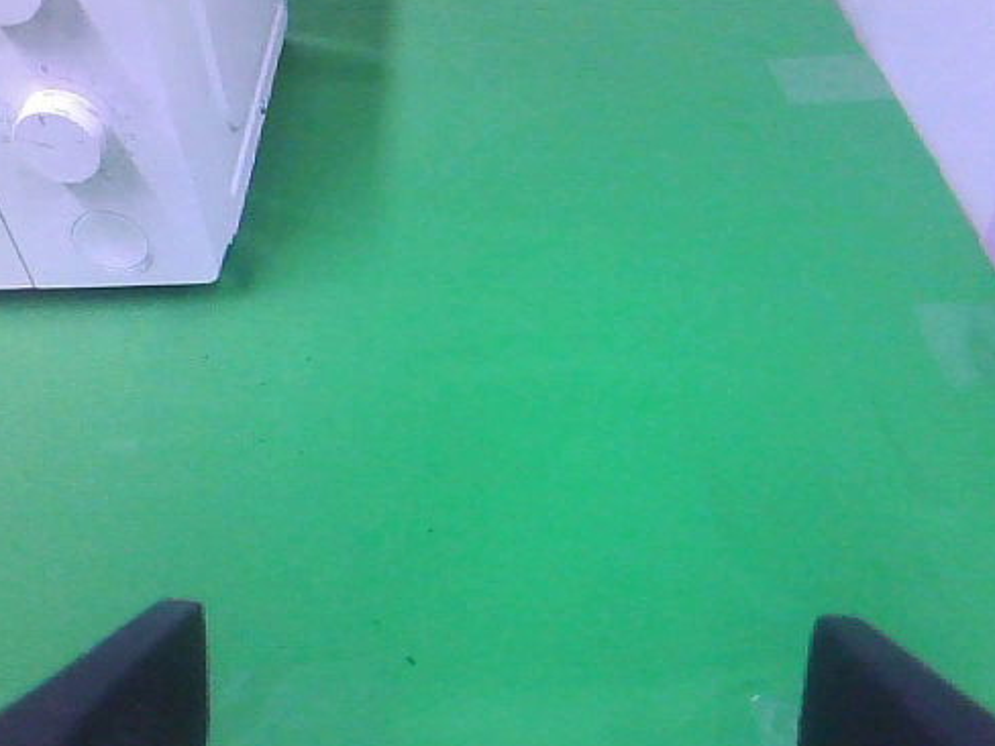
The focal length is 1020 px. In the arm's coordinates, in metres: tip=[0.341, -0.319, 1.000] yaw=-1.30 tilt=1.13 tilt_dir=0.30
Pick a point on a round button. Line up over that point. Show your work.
Round button: at (60, 133)
Going straight down, the gripper lands: below the picture
Error right in the picture ≈ -0.192 m
Error up in the picture ≈ 0.324 m
Picture right, in the arm's axes = (cos(yaw), sin(yaw)) = (cos(-1.30), sin(-1.30)) = (0.267, -0.964)
Picture up, in the arm's axes = (-sin(yaw), cos(yaw)) = (0.964, 0.267)
Move = error right · picture right + error up · picture up = -0.192 · (0.267, -0.964) + 0.324 · (0.964, 0.267) = (0.261, 0.272) m
Target = tip + move = (0.341, -0.319) + (0.261, 0.272) = (0.602, -0.047) m
Distance to move = √(0.261² + 0.272²) = 0.377 m
Lined up to begin with (within 0.02 m)? 0.377 ≥ 0.02, so no
